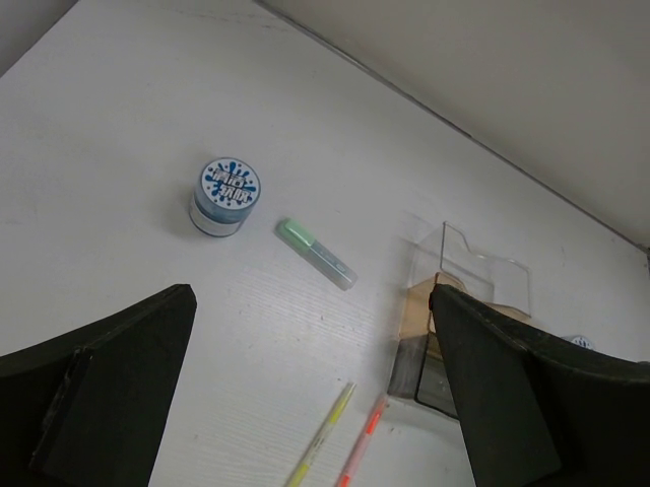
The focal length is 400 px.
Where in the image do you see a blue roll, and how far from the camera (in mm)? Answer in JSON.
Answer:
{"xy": [224, 196], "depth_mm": 396}

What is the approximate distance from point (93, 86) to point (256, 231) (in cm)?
24.8

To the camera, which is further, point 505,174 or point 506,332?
point 505,174

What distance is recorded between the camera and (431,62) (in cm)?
64.4

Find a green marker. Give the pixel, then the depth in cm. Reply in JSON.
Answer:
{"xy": [316, 254], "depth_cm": 48.9}

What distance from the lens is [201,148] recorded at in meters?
0.481

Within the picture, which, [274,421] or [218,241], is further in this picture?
[218,241]

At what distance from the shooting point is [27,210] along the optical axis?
381mm

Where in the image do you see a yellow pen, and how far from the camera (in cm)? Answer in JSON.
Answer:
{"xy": [323, 436], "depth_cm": 42.8}

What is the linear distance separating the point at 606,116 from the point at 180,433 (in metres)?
0.755

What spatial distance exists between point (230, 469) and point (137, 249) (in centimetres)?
23.9

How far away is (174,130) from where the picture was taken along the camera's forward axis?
47.5 cm

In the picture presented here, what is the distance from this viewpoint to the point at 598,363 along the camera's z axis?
0.246ft

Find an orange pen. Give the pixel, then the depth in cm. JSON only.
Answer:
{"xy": [364, 441], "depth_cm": 44.3}

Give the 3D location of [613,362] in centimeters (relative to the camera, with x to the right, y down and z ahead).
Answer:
(5.5, 2.2, 7.6)

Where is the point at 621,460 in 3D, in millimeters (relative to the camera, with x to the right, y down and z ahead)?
(44, 32, 59)

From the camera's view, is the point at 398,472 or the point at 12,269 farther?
the point at 398,472

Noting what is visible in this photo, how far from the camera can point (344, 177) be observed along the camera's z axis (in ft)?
1.845

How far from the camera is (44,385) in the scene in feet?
0.235

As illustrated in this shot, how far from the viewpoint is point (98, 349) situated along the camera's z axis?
0.288 feet

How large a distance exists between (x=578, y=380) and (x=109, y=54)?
56.8cm
